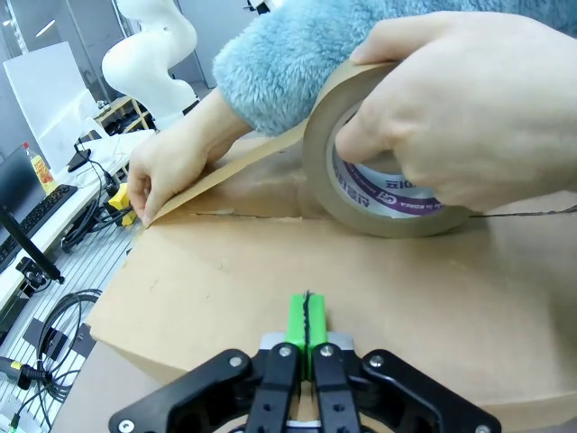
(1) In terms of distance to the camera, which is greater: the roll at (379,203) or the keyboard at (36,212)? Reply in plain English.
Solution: Of the roll at (379,203) and the keyboard at (36,212), the more distant from the viewpoint is the keyboard.
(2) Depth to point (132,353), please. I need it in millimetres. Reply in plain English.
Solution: Point (132,353) lies at roughly 173 mm from the camera.
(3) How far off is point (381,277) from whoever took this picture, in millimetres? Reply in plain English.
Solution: The camera is separated from point (381,277) by 176 mm.
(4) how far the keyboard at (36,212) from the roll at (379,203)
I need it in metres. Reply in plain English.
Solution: The 3D distance between the keyboard at (36,212) and the roll at (379,203) comes to 1.033 m.
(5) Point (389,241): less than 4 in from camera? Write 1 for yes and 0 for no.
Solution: 0
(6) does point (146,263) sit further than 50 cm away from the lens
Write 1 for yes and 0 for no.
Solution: 0
